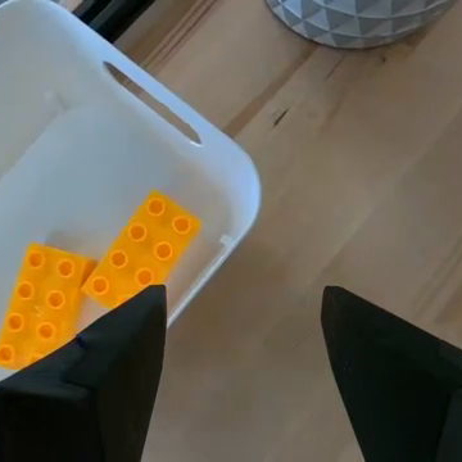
From the lens, the white bin at (49,159) is about 24.0 centimetres away.
From the lens, the yellow-orange block at (40,321) is about 20.8 centimetres away.
The horizontal offset in the image from the tool tip to the yellow-orange block at (40,321) is 9.7 centimetres left.
To point right at the white bin at (49,159), I need to shift 10.5 centimetres left and 1.4 centimetres up.
